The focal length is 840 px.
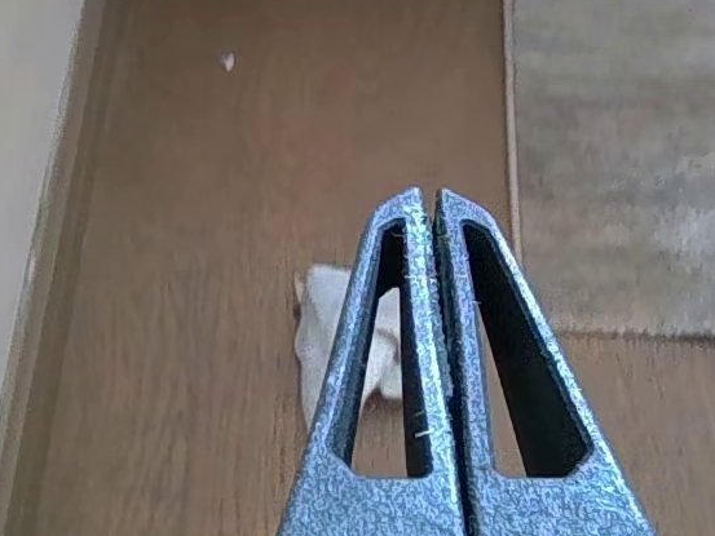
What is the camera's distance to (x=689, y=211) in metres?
0.81

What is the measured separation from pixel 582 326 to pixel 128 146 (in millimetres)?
463

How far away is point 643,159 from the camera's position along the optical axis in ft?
2.71

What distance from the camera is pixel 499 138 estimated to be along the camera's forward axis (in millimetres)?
836

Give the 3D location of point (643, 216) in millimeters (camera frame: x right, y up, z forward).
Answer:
(269, 49, 802)

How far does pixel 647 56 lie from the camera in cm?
87.0

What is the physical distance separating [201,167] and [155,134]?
5.9 cm

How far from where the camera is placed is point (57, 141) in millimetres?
736

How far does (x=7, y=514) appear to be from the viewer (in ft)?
2.10

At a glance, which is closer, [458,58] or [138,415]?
[138,415]

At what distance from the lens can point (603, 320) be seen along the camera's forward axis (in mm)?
766

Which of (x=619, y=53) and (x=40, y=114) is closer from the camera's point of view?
(x=40, y=114)

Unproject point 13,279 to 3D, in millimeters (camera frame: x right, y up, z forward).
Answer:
(-271, -9, 663)

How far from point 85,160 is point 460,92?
14.66 inches

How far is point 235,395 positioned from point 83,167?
0.843 ft

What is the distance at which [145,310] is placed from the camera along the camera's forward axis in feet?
2.50

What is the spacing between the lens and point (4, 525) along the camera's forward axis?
63.5 cm

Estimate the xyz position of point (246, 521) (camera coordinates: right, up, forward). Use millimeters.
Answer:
(-93, -210, 700)

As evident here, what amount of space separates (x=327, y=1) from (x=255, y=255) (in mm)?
296

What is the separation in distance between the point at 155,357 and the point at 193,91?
0.906ft

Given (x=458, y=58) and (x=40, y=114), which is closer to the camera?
(x=40, y=114)
